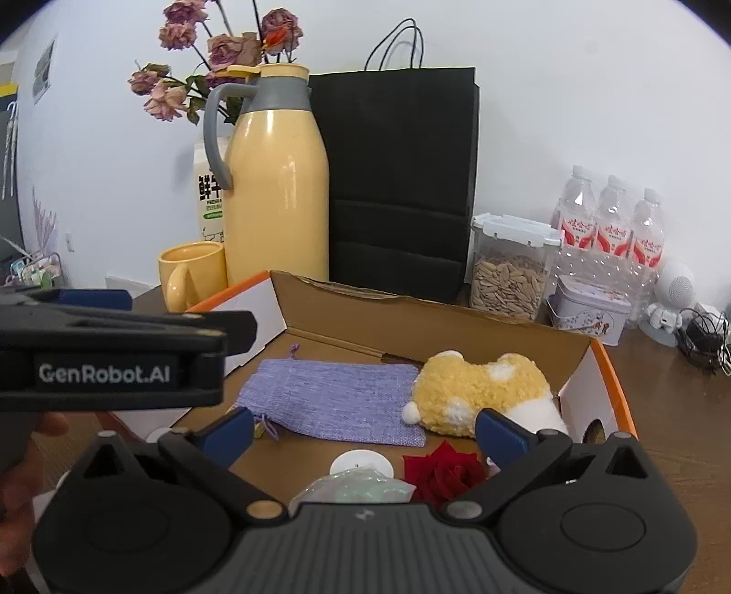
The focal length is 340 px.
In terms of distance to the camera, which is greater: pixel <239, 490> or the cardboard box at <457, 320>? Use a full sentence.
Of pixel <239, 490> and the cardboard box at <457, 320>, the more remote from the camera is the cardboard box at <457, 320>.
Answer this for the image: the red flower at <443, 473> closer to the camera than pixel <438, 415>?
Yes
Which is farther from the spot the photo was taken from, the yellow plush toy at <480, 395> or the purple pouch at <333, 395>? Use a full sentence.
Of the yellow plush toy at <480, 395> and the purple pouch at <333, 395>, the more remote from the camera is the purple pouch.
Which is nearer to the camera, would you say: pixel <654, 268> or pixel <592, 394>? Use a full sentence.
Looking at pixel <654, 268> and pixel <592, 394>, the camera sits closer to pixel <592, 394>.
